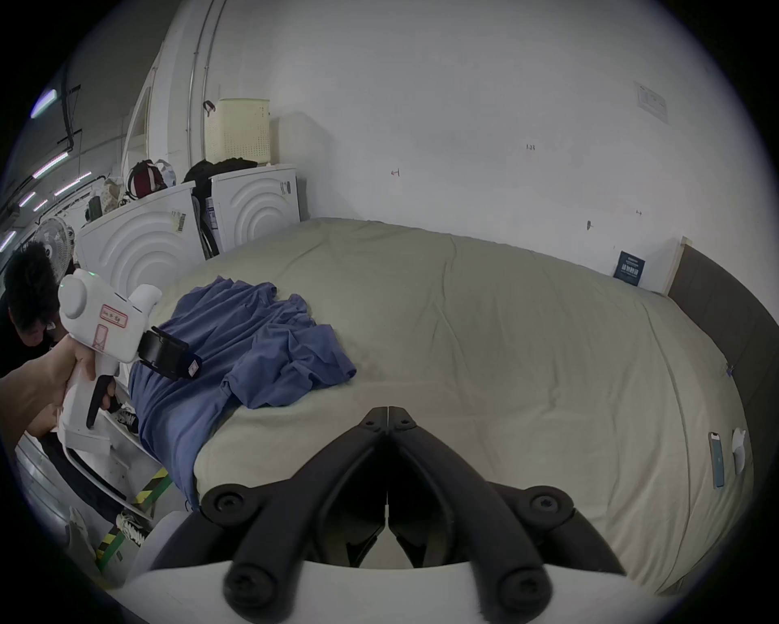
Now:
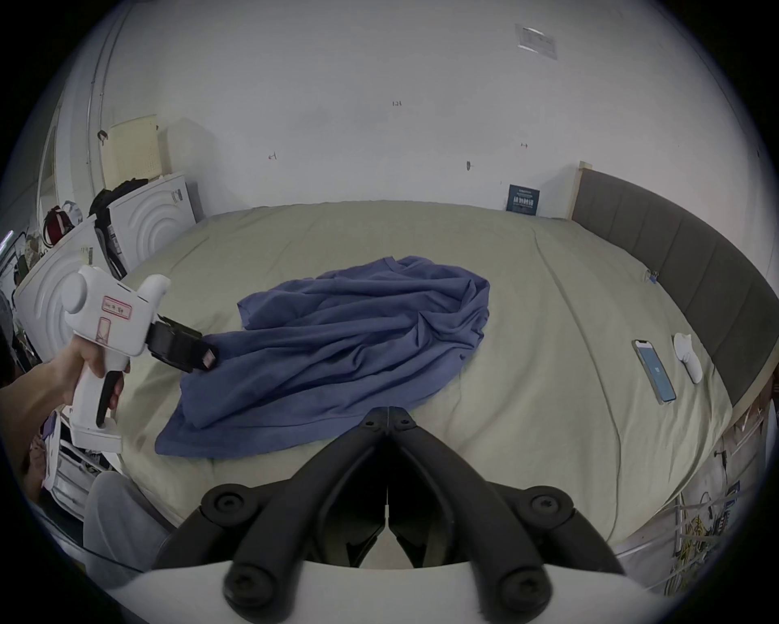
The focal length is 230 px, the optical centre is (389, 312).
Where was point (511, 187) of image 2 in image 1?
[622, 253]
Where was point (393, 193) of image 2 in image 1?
[514, 238]
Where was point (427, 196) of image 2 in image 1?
[545, 248]
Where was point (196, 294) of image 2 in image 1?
[334, 311]
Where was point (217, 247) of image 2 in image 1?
[343, 257]
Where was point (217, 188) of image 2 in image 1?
[328, 191]
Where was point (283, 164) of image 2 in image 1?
[406, 184]
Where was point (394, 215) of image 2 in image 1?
[529, 267]
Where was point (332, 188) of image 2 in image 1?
[453, 220]
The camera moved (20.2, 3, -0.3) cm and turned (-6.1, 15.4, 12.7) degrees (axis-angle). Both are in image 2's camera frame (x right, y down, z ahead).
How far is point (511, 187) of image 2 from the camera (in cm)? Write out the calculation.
Same point in image 1: (622, 253)
Lens distortion: too large to triangulate
Estimated depth ≈ 92.4 cm
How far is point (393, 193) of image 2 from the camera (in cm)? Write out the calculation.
Same point in image 1: (514, 238)
Lens distortion: too large to triangulate
Estimated depth ≈ 101.9 cm
